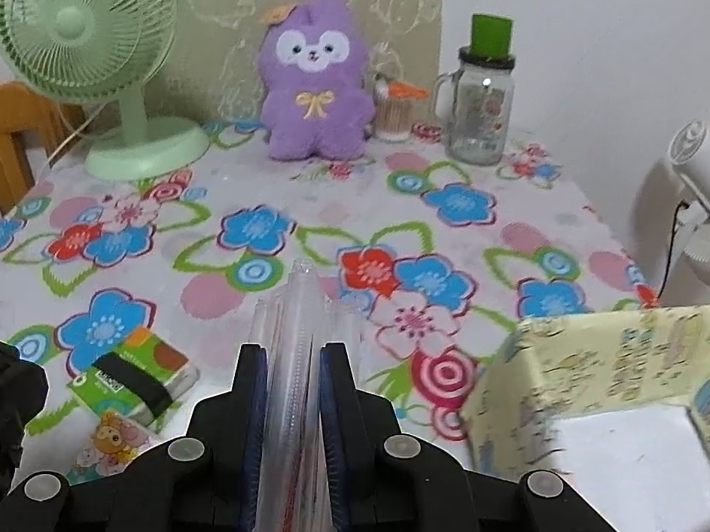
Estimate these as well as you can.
1. What depth does the camera see the purple plush toy near (x=312, y=64) at in centimeters? Number only.
53.3
2. Check whether the width of the purple plush toy near (x=312, y=64) is under 30cm.
Yep.
3. Estimate depth: the yellow patterned box near (x=651, y=369). Give it in centimeters. Number only.
21.2
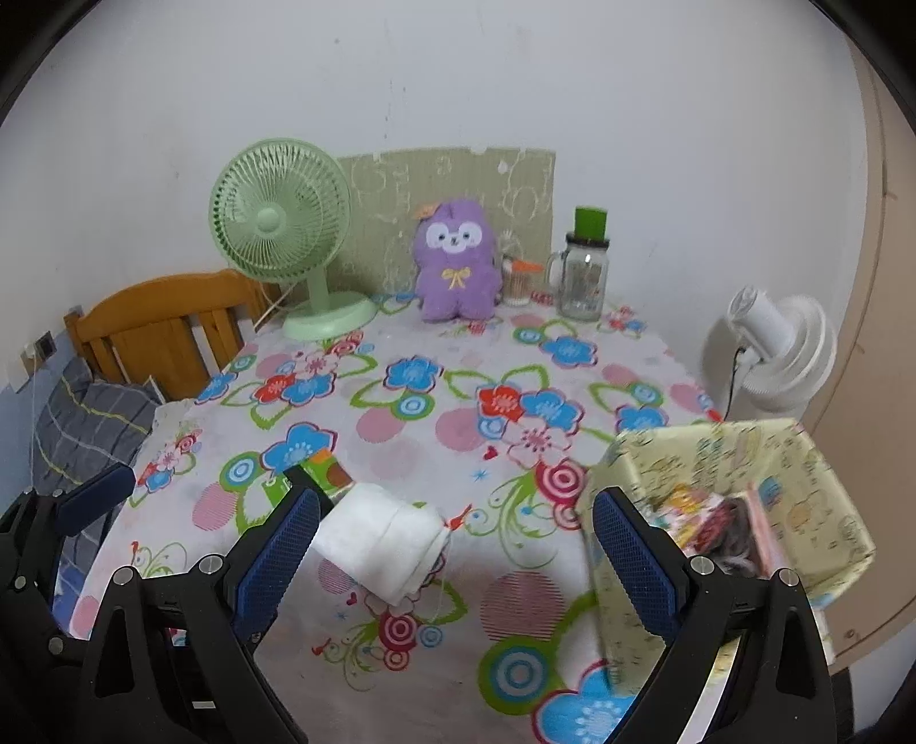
4. What depth does the camera see the yellow patterned fabric box near (x=717, y=471) at in centimeters? Number only.
21.6
5. Estimate depth: the purple plush toy near (x=459, y=280). Give it in centimeters. Number only.
52.8
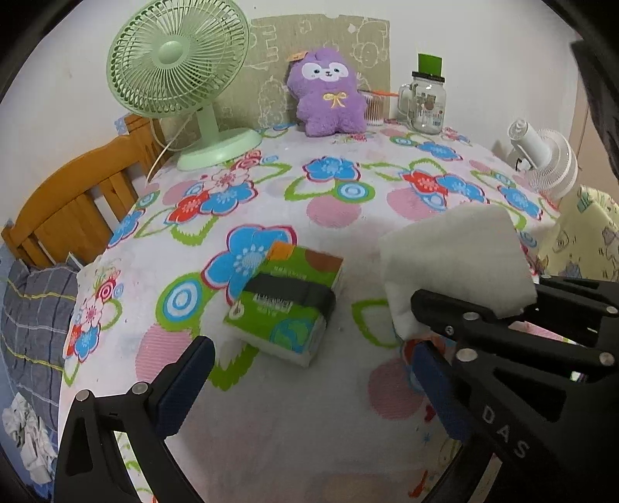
6. What depth does the camera see the white cloth near (x=465, y=254) at in centimeters? Number only.
9.6
7. Estimate depth: the green tissue pack near (x=282, y=310). Give it in centimeters. Number only.
13.2
